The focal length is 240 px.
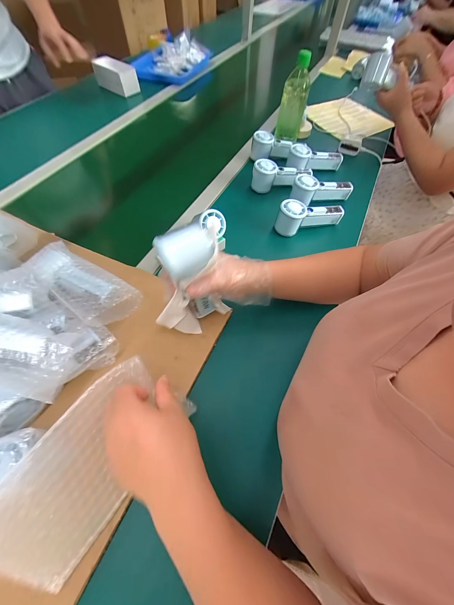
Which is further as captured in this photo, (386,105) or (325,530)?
(386,105)

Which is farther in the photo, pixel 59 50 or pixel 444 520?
pixel 59 50

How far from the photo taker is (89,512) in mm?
256

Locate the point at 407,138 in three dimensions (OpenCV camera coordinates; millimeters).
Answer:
(539, -489, 711)

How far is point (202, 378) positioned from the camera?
39.6 centimetres

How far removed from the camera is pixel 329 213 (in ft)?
1.729

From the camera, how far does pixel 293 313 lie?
0.433 metres

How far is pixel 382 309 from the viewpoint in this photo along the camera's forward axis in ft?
0.796

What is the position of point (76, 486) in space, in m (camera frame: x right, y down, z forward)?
(-0.158, 0.193, 0.251)

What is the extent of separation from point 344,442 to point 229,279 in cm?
21.0

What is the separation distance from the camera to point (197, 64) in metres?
0.990

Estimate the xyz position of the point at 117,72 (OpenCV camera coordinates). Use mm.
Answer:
(-377, -792, 819)

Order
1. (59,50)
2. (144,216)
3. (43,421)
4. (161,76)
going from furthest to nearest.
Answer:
1. (144,216)
2. (161,76)
3. (59,50)
4. (43,421)

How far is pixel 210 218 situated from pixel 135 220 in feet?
3.940

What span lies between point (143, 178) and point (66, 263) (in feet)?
3.351

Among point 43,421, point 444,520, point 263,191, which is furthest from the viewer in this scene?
point 263,191

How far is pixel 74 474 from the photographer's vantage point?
25.0cm

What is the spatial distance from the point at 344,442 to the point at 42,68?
136.3cm

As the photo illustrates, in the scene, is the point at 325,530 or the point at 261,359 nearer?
the point at 325,530

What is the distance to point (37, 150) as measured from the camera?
858 mm

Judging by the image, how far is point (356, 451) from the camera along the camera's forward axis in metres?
0.182

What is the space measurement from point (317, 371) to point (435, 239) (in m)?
0.199

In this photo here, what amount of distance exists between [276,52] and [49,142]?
6.199ft
